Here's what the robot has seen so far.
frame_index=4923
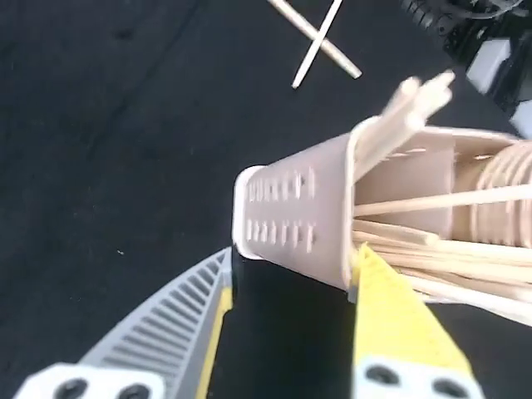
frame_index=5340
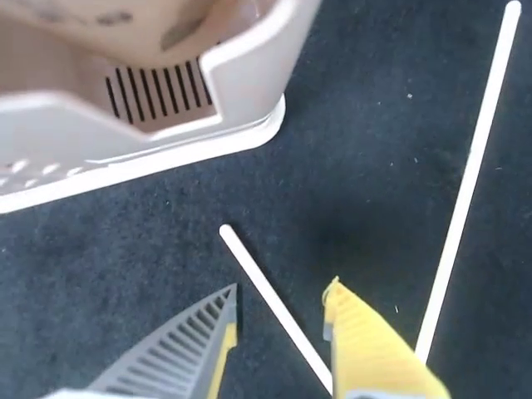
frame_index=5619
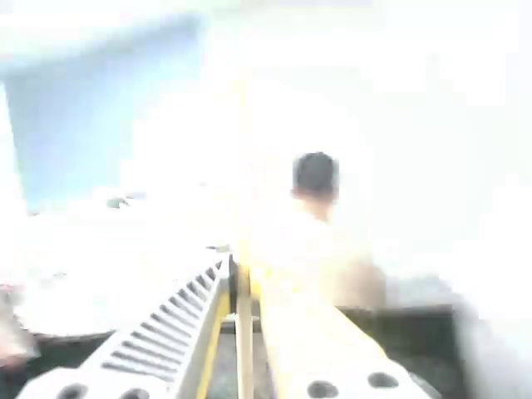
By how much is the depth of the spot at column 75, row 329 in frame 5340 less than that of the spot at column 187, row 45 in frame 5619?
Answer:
55 inches
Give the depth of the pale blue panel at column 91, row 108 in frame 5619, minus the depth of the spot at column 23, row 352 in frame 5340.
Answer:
63 inches
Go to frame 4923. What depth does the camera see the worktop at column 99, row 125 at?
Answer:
11 inches
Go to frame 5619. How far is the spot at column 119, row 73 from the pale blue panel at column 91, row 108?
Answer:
9 inches
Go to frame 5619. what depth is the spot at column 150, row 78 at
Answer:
66 inches
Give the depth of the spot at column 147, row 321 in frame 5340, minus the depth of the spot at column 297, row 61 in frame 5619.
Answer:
-46 inches
